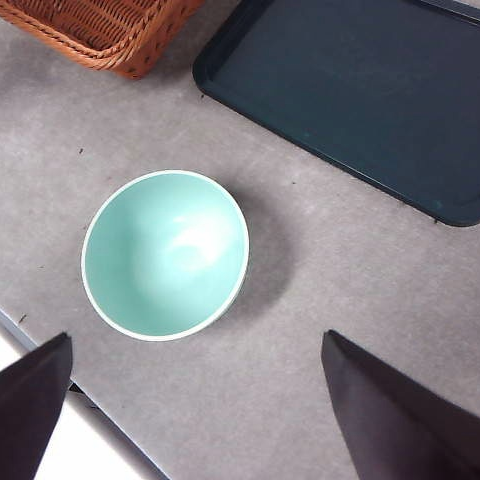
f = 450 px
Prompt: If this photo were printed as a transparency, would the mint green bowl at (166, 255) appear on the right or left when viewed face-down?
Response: right

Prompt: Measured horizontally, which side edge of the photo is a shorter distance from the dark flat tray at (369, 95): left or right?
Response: right

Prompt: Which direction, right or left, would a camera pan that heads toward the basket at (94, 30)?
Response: left

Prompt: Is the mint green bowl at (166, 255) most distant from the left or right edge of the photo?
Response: right

